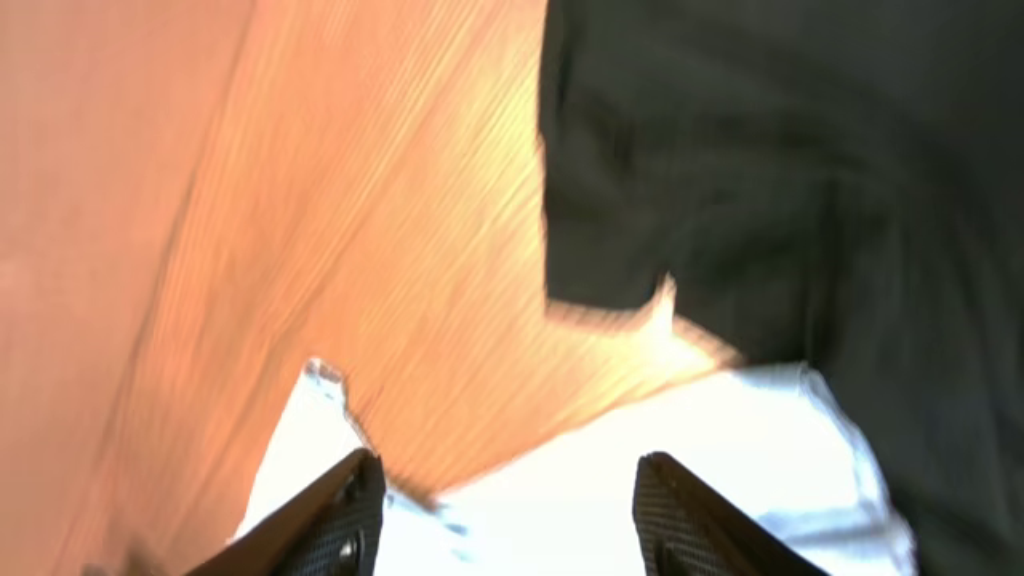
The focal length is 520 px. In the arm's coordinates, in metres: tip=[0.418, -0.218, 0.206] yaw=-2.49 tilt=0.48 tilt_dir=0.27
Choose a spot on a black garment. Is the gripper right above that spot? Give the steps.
Black garment: at (784, 141)
Going straight down, the gripper lands at: (680, 264)
Offset right in the picture ≈ 0.042 m
Offset up in the picture ≈ 0.063 m
Picture right, in the arm's axes = (cos(yaw), sin(yaw)) = (cos(-2.49), sin(-2.49)) = (-0.795, -0.606)
Picture up, in the arm's axes = (-sin(yaw), cos(yaw)) = (0.606, -0.795)
Move = offset right × picture right + offset up × picture up = 0.042 × (-0.795, -0.606) + 0.063 × (0.606, -0.795) = (0.005, -0.076) m
Target = tip + move = (0.418, -0.218) + (0.005, -0.076) = (0.423, -0.294) m
Length of the move = √(0.005² + (-0.076)²) = 0.076 m
Lined up (within 0.02 m)? 0.076 ≥ 0.02, so no
